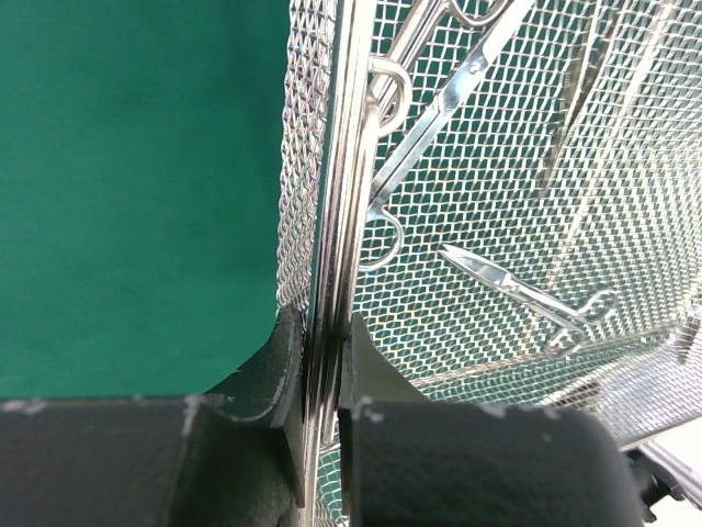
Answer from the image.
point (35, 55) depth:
196 mm
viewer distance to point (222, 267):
280 mm
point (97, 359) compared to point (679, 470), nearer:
point (97, 359)
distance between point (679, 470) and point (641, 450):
36 mm
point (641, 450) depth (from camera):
488 mm
